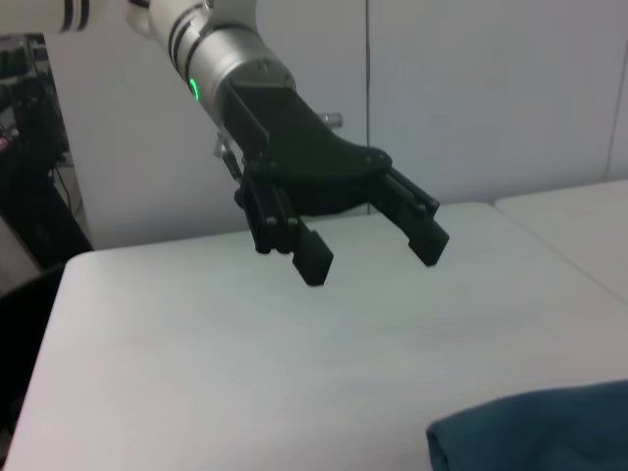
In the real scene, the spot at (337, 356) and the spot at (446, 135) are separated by 41.4 cm, point to point.
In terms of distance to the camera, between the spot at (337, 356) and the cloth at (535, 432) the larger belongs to the spot at (337, 356).
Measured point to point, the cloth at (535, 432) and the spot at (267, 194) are 28.2 cm apart.
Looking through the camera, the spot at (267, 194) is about 32.1 cm away.
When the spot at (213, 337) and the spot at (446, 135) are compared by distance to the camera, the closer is the spot at (213, 337).
